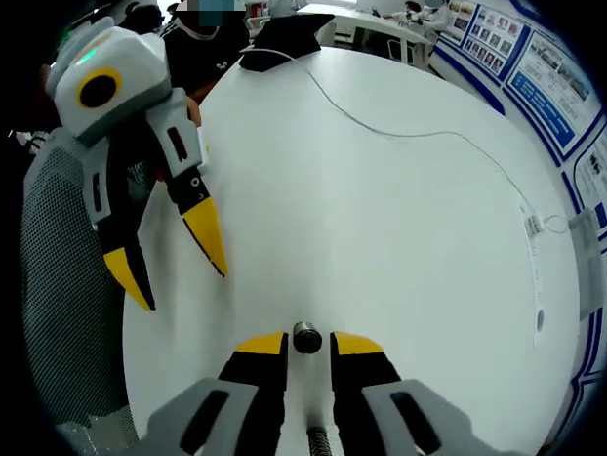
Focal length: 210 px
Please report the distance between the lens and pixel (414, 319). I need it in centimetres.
15.3 cm
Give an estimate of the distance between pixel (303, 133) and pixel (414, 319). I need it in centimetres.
23.6 cm
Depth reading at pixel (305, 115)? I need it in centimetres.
25.0 cm
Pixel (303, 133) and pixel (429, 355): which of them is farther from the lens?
pixel (303, 133)
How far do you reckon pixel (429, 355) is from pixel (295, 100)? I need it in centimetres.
36.1 cm
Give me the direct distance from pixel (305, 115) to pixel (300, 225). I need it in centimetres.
16.3 cm
